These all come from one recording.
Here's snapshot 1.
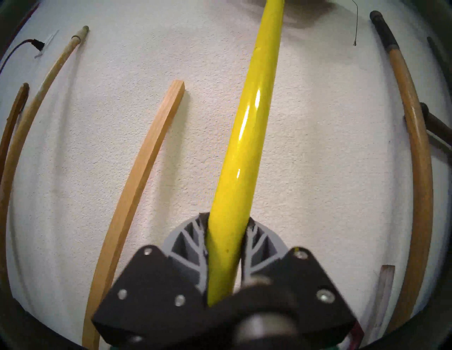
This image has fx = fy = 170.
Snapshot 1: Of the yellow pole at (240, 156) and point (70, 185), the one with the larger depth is point (70, 185).
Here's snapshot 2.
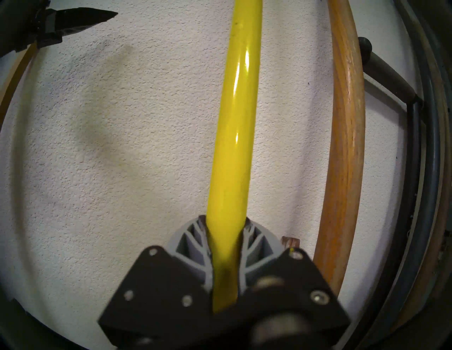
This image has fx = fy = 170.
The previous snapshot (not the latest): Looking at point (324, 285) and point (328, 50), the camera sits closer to point (324, 285).
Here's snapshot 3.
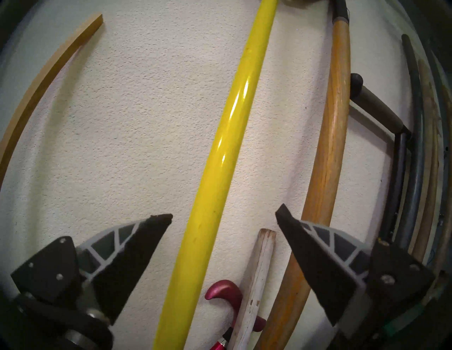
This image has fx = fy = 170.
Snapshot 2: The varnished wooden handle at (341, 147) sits 6.2 inches from the camera.
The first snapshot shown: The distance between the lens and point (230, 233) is 4.1 inches.
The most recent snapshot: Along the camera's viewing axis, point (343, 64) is 9.2 inches out.
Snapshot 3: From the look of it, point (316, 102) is 11.4 inches from the camera.
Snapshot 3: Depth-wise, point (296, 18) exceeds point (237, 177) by 1.5 inches.
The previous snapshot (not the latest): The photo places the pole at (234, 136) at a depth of 4.2 inches.
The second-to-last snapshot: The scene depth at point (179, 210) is 7.8 inches.
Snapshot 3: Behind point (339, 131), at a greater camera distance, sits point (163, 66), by 1.5 inches.
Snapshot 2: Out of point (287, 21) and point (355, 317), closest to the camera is point (287, 21).
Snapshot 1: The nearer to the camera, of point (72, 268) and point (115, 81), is point (72, 268).
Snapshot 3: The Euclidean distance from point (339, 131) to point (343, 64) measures 4.9 inches.
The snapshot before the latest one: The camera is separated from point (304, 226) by 9.0 inches.
